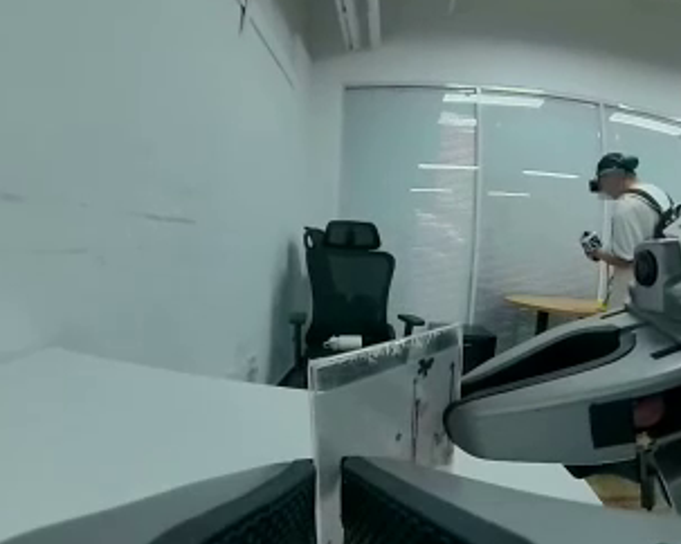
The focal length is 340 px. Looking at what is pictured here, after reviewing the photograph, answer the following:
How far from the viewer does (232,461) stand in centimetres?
32.6

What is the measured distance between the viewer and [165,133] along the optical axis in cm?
90.3

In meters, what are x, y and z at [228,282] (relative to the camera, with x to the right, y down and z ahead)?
(-0.454, 0.037, 1.332)

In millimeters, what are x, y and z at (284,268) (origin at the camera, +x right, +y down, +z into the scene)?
(-330, -22, 1983)

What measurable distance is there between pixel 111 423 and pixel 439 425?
1.369 feet

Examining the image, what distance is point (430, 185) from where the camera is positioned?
2304 millimetres

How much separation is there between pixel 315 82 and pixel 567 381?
263.6cm

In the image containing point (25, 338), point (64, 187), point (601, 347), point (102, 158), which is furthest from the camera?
point (102, 158)

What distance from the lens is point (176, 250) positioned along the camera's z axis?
1.00m

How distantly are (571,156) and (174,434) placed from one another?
9.067 feet

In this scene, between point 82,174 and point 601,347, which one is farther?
point 82,174

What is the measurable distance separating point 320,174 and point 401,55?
1055mm

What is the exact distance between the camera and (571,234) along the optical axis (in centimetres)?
218.1

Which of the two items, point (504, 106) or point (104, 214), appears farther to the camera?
point (504, 106)

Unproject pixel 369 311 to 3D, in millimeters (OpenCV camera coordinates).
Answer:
(154, 205, 1767)

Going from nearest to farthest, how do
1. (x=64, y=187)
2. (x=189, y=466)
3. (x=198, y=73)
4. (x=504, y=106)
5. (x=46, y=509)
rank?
(x=46, y=509), (x=189, y=466), (x=64, y=187), (x=198, y=73), (x=504, y=106)

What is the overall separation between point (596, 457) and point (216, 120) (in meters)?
1.36

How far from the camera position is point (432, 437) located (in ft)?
0.43

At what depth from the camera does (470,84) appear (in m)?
2.20

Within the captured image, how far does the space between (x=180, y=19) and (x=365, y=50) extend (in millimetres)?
1737

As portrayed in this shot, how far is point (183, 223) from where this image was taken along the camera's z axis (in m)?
1.03

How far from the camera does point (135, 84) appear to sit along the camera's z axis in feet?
2.47
